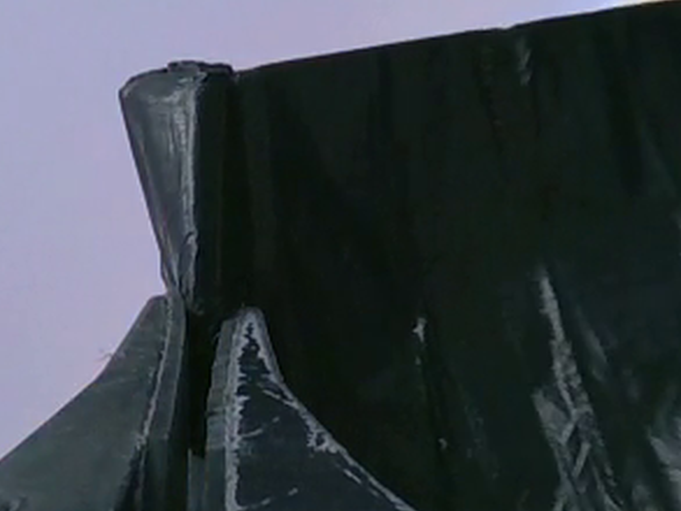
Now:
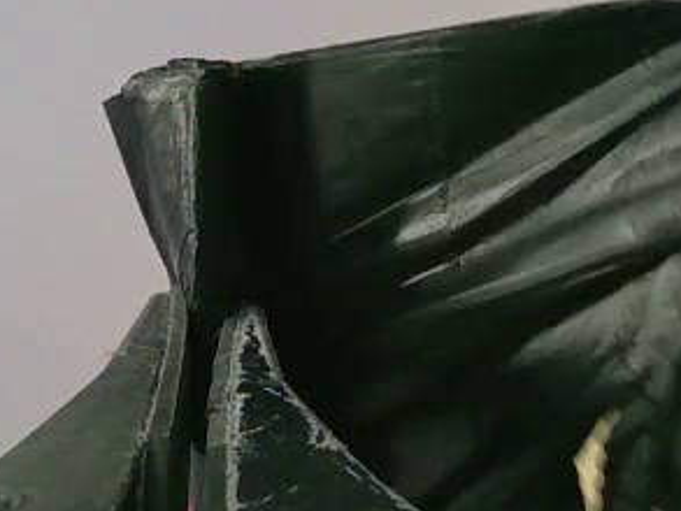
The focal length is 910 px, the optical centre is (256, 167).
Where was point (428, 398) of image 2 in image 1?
moved
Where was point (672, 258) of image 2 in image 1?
moved
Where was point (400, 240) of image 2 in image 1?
moved
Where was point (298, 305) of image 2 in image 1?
moved
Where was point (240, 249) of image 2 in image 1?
moved
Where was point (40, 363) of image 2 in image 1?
out of view
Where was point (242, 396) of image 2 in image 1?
on the gripper
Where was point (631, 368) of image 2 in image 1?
moved
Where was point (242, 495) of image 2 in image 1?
on the gripper
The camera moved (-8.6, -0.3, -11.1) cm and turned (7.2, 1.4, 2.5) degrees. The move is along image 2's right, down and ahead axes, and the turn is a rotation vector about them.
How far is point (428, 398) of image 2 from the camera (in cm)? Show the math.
Match in image 1: it moved, so can't triangulate
Estimated depth ≈ 13.8 cm
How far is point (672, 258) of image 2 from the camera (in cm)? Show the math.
Match in image 1: it moved, so can't triangulate
Estimated depth ≈ 11.9 cm
